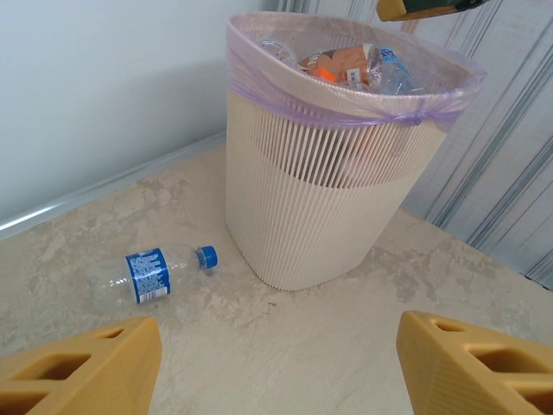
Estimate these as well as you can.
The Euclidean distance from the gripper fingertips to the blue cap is 0.37 meters.
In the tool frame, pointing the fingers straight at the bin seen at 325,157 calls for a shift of 0.05 meters right and 0.03 meters down.
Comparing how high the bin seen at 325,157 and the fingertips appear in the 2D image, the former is higher.
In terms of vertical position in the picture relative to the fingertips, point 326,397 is further down.
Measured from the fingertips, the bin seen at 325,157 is 0.25 meters away.
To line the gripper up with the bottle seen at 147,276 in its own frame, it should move 0.15 meters left and 0.18 meters down.
